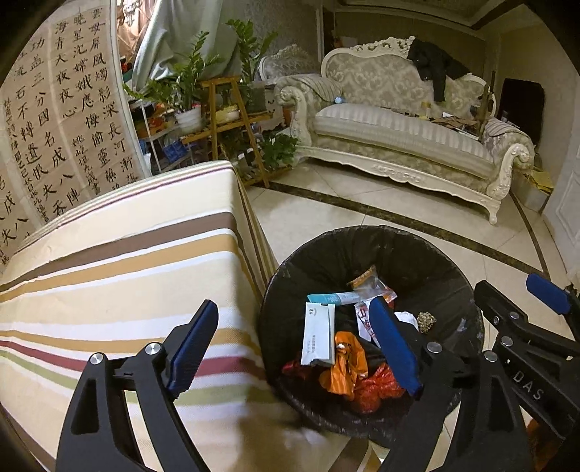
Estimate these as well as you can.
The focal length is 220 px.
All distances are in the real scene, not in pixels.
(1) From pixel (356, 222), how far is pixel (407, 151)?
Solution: 57.8 centimetres
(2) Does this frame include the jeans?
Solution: No
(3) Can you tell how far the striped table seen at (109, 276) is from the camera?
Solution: 17.7 centimetres
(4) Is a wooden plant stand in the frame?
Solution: Yes
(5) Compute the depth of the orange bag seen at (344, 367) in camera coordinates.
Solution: 19.6 centimetres
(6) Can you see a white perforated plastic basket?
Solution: No
